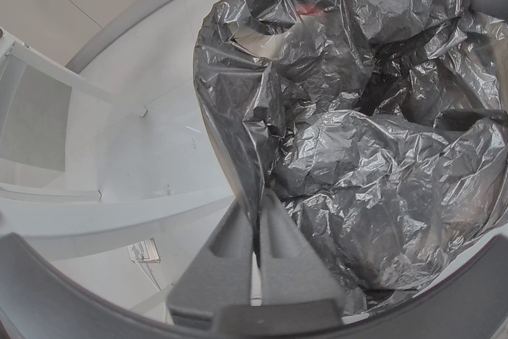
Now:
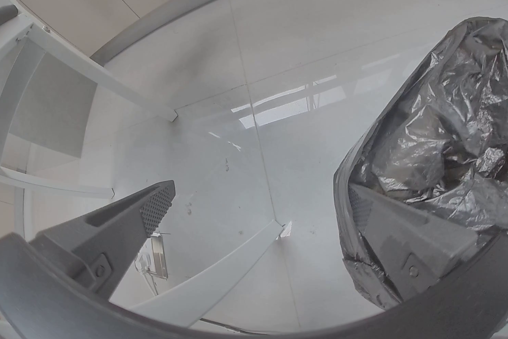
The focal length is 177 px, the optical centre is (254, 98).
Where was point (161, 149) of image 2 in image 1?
[137, 143]
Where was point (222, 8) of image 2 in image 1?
[177, 8]
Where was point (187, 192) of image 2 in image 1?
[164, 175]
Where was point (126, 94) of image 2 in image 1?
[98, 95]
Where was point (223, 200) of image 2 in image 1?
[195, 175]
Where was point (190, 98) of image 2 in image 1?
[156, 93]
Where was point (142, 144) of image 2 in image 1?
[119, 142]
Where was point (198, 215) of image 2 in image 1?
[176, 194]
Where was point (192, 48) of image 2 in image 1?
[154, 48]
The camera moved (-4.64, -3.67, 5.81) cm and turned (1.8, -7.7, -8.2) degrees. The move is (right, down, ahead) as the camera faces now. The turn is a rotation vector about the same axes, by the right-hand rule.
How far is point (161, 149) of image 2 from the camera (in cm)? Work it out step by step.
In image 1: (137, 143)
Lens distortion: too large to triangulate
Depth by eye ~ 43.0 cm
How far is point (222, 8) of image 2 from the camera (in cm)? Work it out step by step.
In image 1: (177, 8)
Lens distortion: too large to triangulate
Depth by eye ~ 62.8 cm
